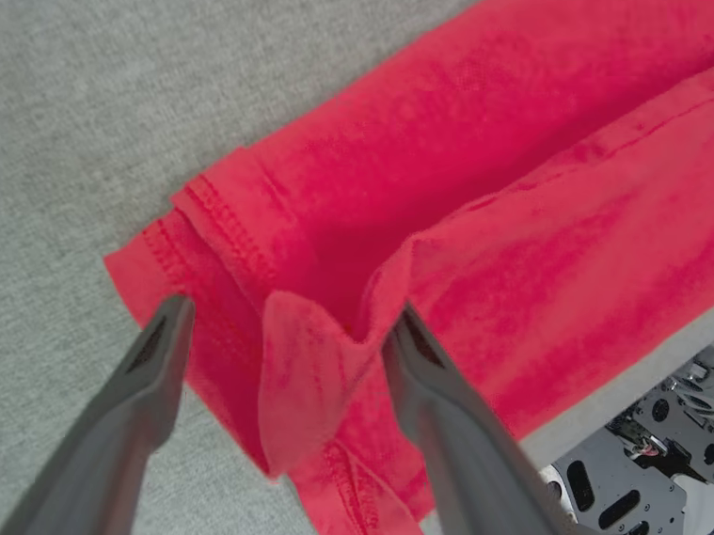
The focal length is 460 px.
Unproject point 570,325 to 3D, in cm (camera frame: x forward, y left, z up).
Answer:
(16.1, -6.8, -1.9)

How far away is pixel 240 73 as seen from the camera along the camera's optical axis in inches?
4.59

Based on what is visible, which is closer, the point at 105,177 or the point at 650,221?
the point at 105,177

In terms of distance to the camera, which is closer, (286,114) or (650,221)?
(286,114)

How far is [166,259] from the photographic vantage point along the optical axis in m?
0.104

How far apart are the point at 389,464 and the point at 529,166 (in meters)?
0.101

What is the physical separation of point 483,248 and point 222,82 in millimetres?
84

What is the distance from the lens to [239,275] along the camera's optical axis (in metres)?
0.104

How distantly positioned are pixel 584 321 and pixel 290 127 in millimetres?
114

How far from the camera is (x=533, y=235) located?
146 millimetres

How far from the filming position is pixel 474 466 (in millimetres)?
69

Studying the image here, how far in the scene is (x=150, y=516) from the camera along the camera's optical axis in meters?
0.117

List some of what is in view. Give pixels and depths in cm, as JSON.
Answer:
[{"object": "doubled red hem", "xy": [201, 231], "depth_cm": 10.4}]

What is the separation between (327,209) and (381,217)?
17 mm

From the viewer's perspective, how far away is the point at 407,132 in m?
0.133

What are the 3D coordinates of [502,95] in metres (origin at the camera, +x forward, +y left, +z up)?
(0.146, -0.043, 0.052)

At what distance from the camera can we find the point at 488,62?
0.142 m
